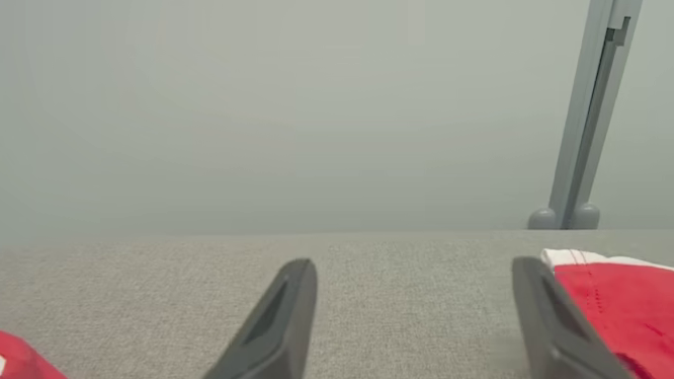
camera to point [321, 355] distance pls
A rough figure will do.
Approximately 11in
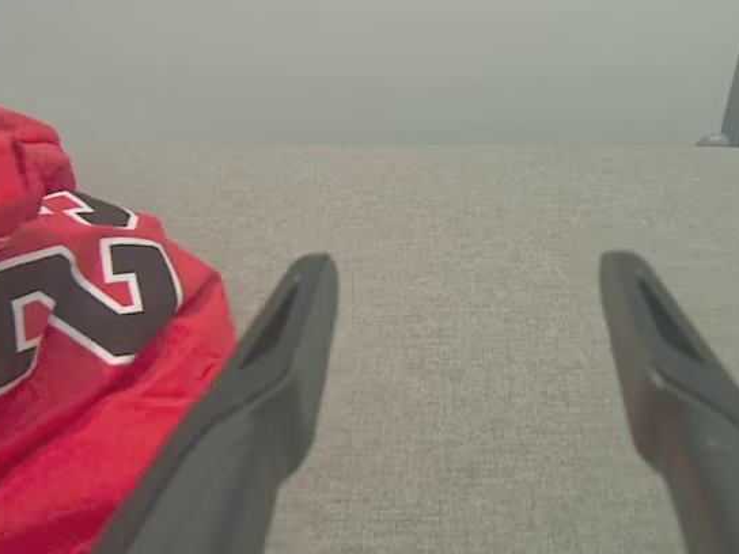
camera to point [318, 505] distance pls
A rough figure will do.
Approximately 9in
